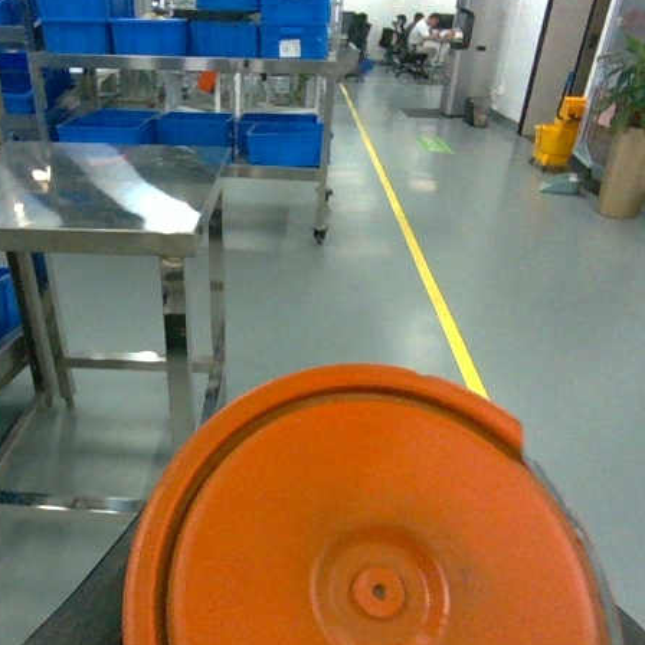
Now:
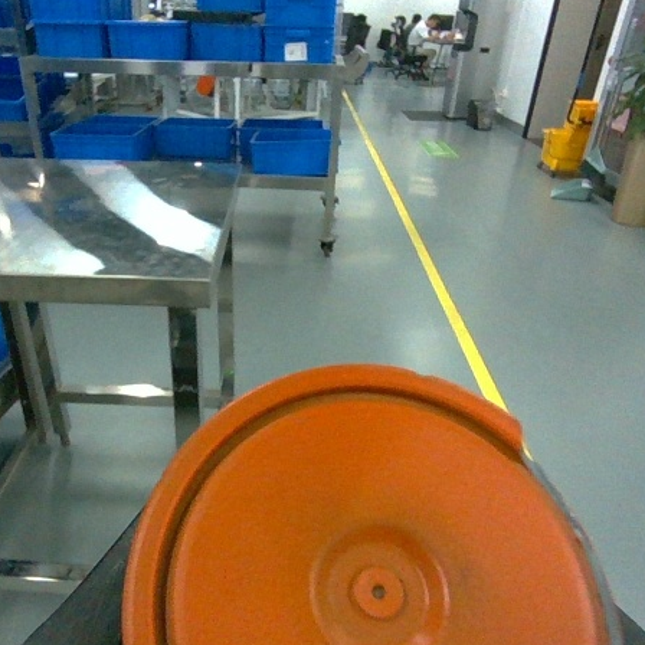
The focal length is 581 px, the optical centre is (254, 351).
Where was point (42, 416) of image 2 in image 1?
[50, 381]
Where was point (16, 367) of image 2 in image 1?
[27, 334]
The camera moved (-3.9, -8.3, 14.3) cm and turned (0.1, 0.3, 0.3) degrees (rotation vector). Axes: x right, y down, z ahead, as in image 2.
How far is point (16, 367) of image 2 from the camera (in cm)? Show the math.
Match in image 1: (27, 334)
Lens distortion: small
Without the rotation = (27, 334) rotated by (-0.1, -0.3, -0.3) degrees = (23, 336)
Shift in y = 336 − 367 = -31 px
Pixels from centre = 336 − 351 = -15 px
Depth = (focal length × move down − pixels from centre × move ahead) / shift = (581 × (-8.3) − (-15) × 14.3) / (-31) = (-4822.3 − (-214.5)) / (-31) = -4607.8 / (-31) = 148.6 cm
